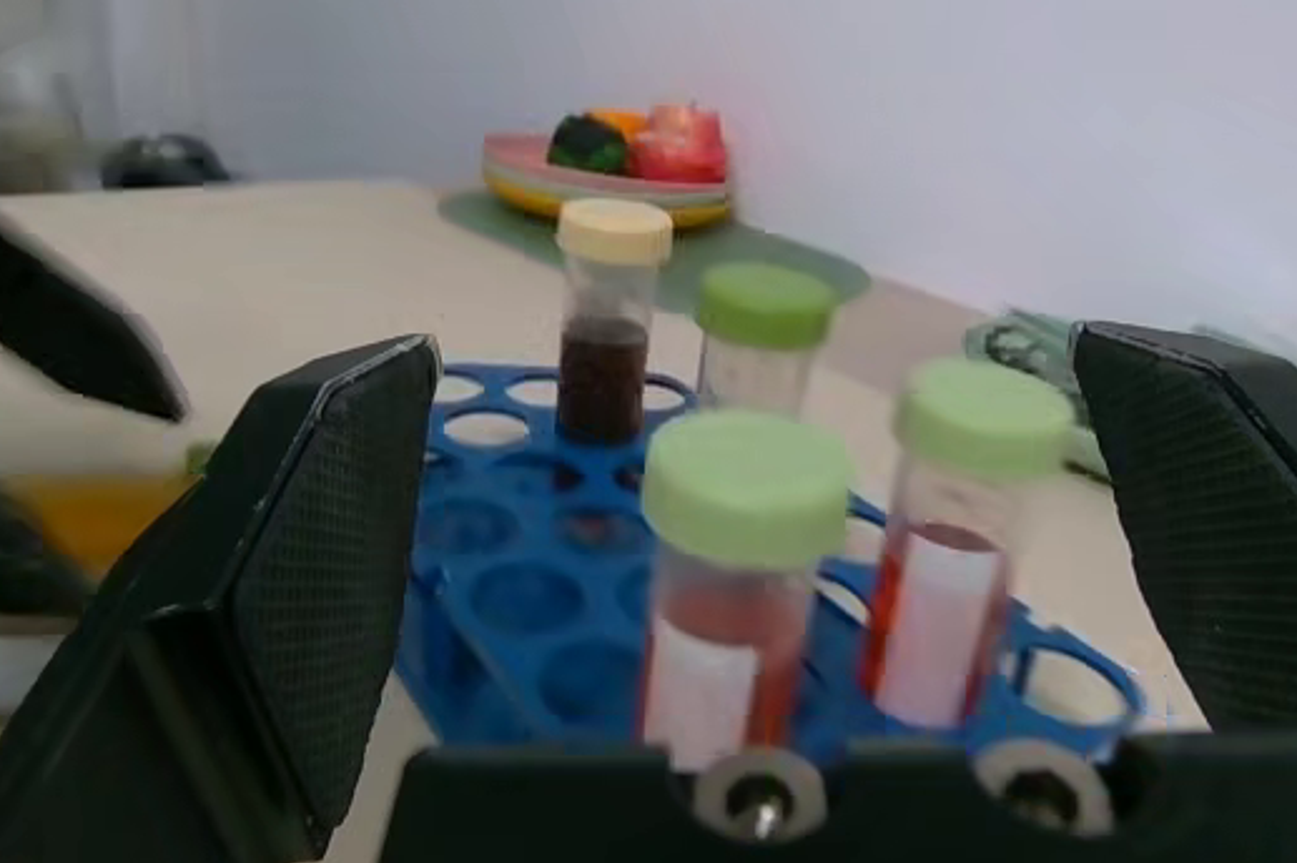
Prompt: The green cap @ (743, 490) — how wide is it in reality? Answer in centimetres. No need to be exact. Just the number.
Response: 3

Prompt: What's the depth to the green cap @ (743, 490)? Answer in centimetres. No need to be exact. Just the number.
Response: 15

